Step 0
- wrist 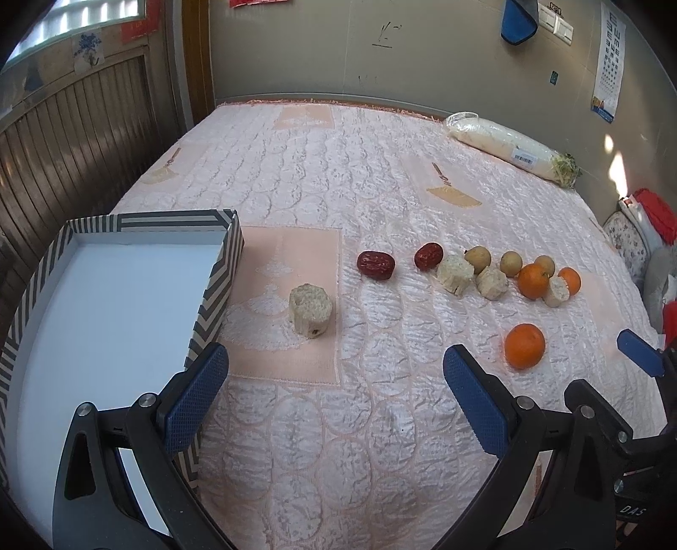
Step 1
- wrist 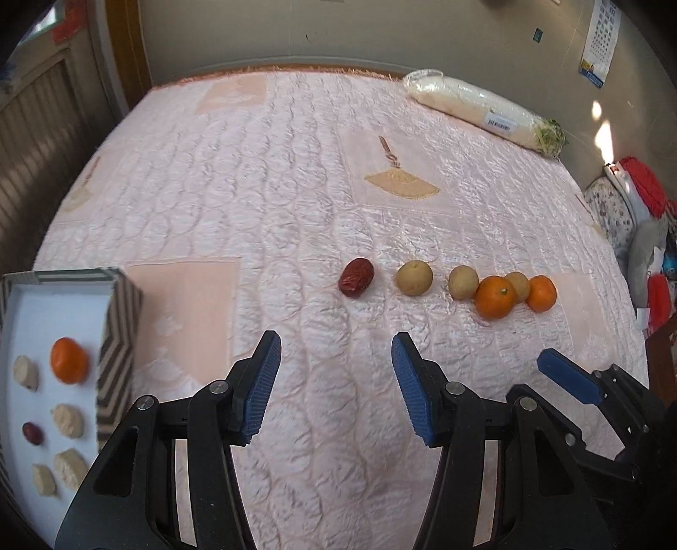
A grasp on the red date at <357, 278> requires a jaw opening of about 2 centimeters.
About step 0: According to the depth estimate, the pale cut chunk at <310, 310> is 15 centimeters from the camera.
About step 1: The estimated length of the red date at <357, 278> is 3 centimeters.
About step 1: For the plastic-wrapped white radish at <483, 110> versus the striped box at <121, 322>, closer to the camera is the striped box.
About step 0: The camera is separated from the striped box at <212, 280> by 14 centimeters.
